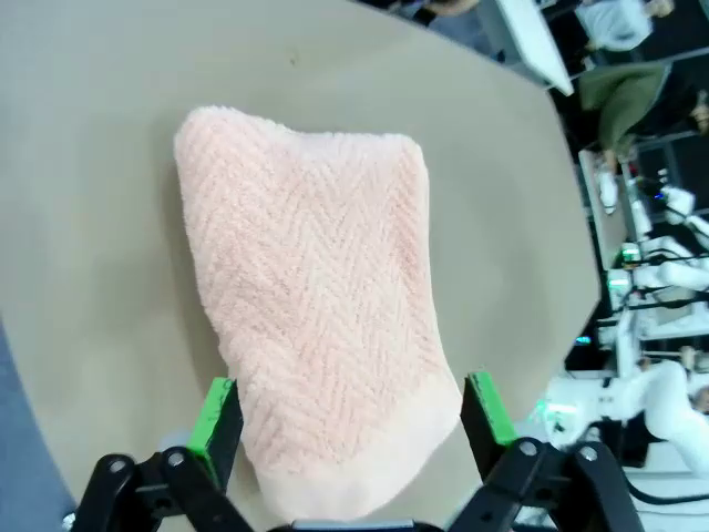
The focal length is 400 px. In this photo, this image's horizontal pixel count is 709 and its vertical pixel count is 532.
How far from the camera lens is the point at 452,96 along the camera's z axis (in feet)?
1.716

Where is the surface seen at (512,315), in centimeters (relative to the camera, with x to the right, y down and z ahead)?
(23.1, 6.2, 55.2)

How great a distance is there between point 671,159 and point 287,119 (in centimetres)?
500.4

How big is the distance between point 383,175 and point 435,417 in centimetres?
18.5

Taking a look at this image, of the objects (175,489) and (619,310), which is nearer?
(175,489)

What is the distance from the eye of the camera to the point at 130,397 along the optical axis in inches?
8.02

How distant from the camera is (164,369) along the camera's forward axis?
0.222m

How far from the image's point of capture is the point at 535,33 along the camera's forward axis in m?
1.118

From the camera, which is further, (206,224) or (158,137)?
(158,137)

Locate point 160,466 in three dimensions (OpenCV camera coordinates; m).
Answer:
(-0.053, 0.053, 0.092)

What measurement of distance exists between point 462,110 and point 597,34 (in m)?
2.788

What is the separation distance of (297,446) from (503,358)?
38.7 cm

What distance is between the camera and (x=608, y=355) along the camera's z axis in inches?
80.57

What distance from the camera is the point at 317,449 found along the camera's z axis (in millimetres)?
218

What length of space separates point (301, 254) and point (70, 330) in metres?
0.144

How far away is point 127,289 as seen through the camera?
0.213 m

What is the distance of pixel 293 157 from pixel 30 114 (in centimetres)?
17.2

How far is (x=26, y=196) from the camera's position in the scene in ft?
0.561

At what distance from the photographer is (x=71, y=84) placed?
0.191 metres

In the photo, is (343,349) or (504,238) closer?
(343,349)

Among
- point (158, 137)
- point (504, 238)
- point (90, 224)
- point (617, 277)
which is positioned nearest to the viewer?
point (90, 224)

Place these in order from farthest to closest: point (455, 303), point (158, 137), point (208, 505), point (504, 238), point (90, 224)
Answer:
1. point (504, 238)
2. point (455, 303)
3. point (158, 137)
4. point (90, 224)
5. point (208, 505)

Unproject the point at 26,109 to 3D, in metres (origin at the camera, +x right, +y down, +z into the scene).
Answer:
(-0.198, -0.099, 0.169)
